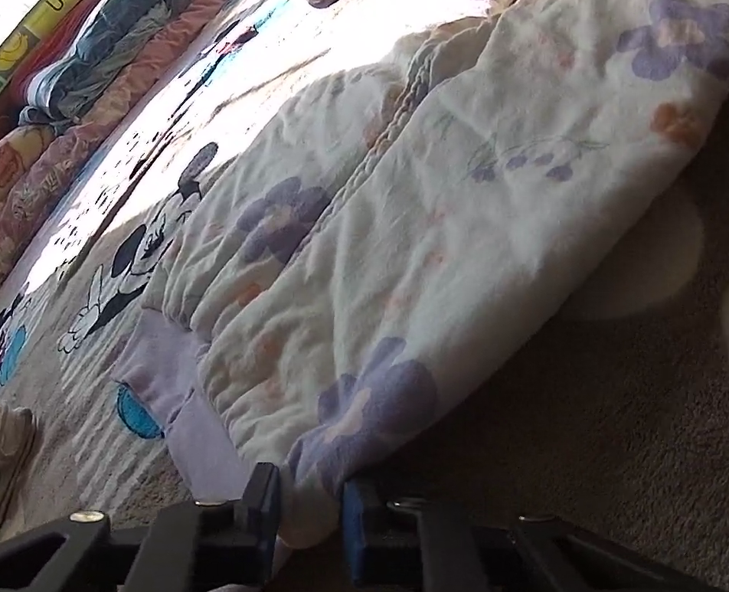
(1) I'm checking: the surface at <544, 66> further than 90mm from the camera? Write 1 for yes and 0 for no.
Solution: 1
(2) Estimate the distance that separates the surface at <270, 37> and the surface at <235, 292>. Reply in plain English.
Solution: The estimated distance from the surface at <235, 292> to the surface at <270, 37> is 467mm.
(3) Please report the distance between the lens and the surface at <226, 455>. Reply in plain English.
Solution: Relative to the camera, the surface at <226, 455> sits at a depth of 184mm.
